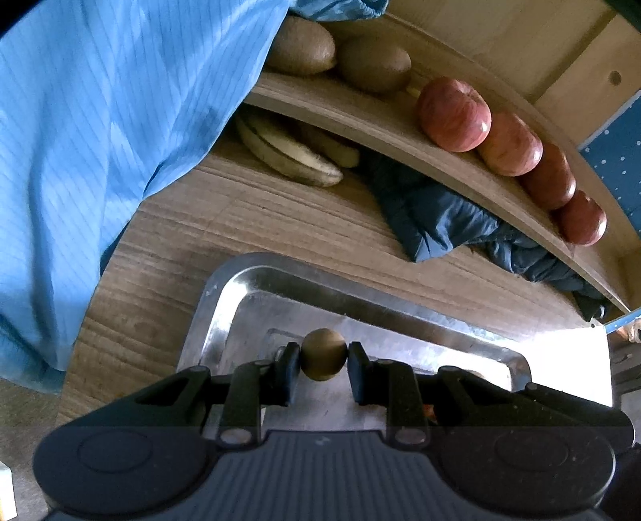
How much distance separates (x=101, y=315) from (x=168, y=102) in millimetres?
127

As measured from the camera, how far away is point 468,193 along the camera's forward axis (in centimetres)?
21.1

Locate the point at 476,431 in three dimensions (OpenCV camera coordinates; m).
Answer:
(0.036, 0.036, 0.058)

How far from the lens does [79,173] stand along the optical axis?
0.10 meters

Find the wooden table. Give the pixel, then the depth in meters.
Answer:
[260, 216], 0.205 meters

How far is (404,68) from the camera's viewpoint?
0.590ft

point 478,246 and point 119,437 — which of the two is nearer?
point 119,437

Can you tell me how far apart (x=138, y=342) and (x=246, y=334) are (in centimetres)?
6.6

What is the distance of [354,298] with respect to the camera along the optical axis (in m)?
0.19

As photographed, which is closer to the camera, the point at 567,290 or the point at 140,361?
the point at 140,361

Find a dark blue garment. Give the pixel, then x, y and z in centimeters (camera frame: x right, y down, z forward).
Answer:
[440,220], at (9.6, -4.7, 22.7)

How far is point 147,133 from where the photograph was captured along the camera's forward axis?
12.9cm

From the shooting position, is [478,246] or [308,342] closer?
[308,342]

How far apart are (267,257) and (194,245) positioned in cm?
5.0

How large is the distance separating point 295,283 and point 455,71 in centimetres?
23.0

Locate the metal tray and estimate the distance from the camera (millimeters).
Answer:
(224, 296), 162 millimeters

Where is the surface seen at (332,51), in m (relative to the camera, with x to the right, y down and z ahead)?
(0.007, -0.165, 0.171)

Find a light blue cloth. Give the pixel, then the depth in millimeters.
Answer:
(100, 120), 85 millimeters

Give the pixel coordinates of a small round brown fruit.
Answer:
[324,353]

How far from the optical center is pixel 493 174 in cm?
22.5

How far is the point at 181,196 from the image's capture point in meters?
0.19

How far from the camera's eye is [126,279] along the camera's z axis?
15.7 cm
